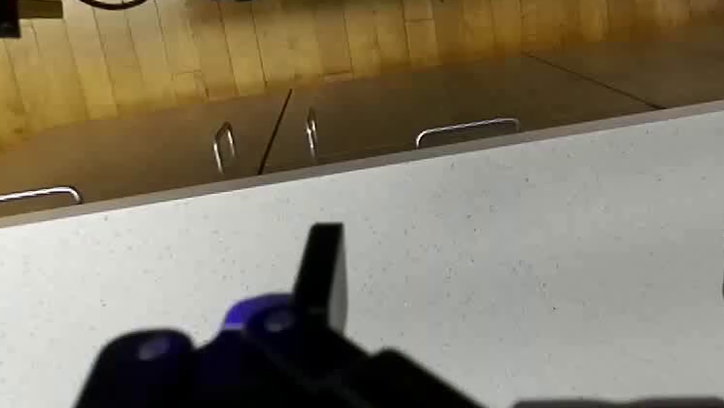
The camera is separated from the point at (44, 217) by 23.3 in.
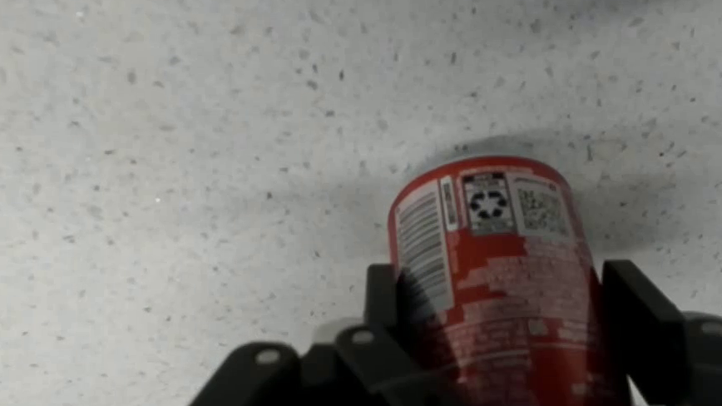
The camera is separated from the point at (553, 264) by 5.7 in.
